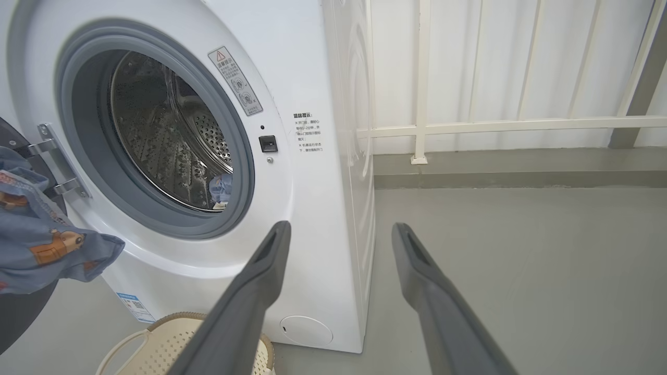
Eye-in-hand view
In the real scene, pixel (349, 256) and pixel (596, 285) are separated by 63 centimeters, point to point.
In this image, the depth of pixel (464, 164) is roughly 103 centimeters.
In this image, the depth of pixel (261, 118) is roughly 32 centimeters.
The range from the camera to pixel (397, 174) is 103 centimeters.
Checking pixel (530, 28) against pixel (100, 268), the farther from the camera turns out to be pixel (530, 28).
